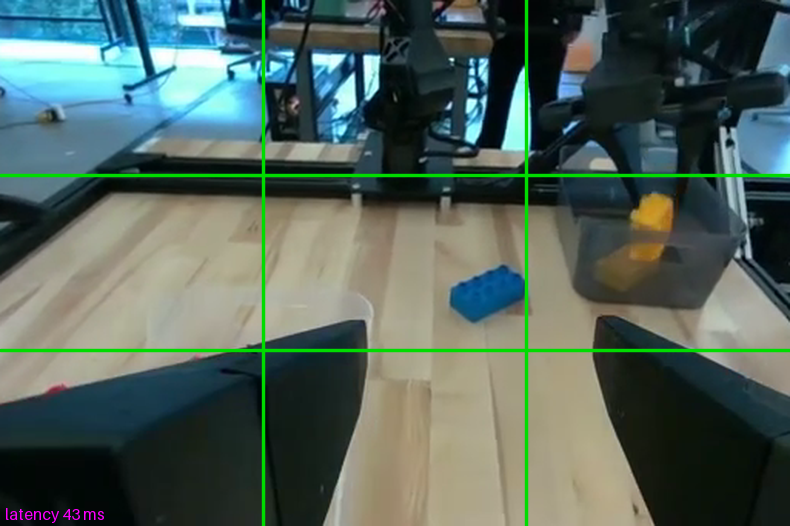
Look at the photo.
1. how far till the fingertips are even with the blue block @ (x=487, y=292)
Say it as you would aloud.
thirty centimetres
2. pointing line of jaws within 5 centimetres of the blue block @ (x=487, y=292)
no
